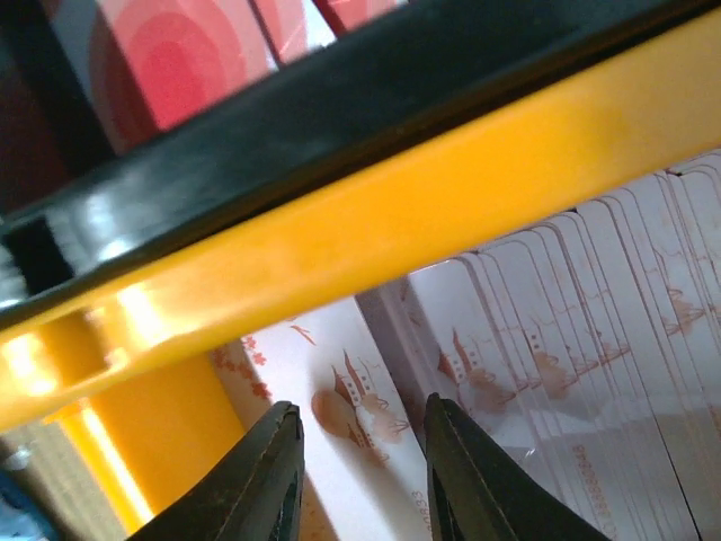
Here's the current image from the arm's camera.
(1) What's the camera depth reading for the spot at (x=274, y=455)? Answer in metres. Reply in plain English.
Solution: Roughly 0.074m.
(2) Along the viewing direction, how far away is the spot at (x=687, y=418)? Answer in metres. Reply in plain English.
Solution: Approximately 0.095m.
(3) How far from the camera would you say the spot at (x=216, y=400) is? Answer in metres. Reply in plain English.
Solution: About 0.110m from the camera.
(4) How much distance separates the camera from the spot at (x=406, y=294)? Answer in metres. Reply in plain English.
Solution: Maybe 0.097m.
(5) The spot at (x=397, y=113) is how far from the camera? Answer in metres. Reply in plain English.
Solution: 0.037m.
(6) Tell me the distance between the spot at (x=699, y=389) and the spot at (x=397, y=113). Answer in metres. Reply in plain English.
Solution: Best guess: 0.097m.
(7) Give the depth of the spot at (x=355, y=522) relative to the camera. Answer in metres. Reply in plain English.
Solution: Its depth is about 0.112m.
